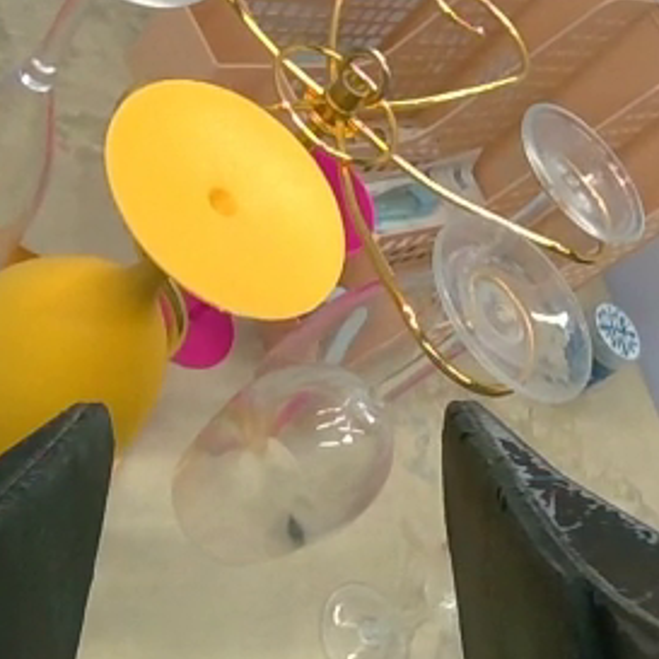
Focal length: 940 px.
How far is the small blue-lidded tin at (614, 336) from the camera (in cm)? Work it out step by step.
Actual span ≈ 6.3 cm
Edge pixels: (614, 305), (614, 370)
Span in pixels = 370 - 305 = 65 px
Depth = focal length * actual span / span in pixels = 940 * 6.3 / 65 = 91.1 cm
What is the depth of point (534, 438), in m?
0.830
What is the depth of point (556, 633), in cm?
7.8
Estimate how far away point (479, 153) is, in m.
0.921
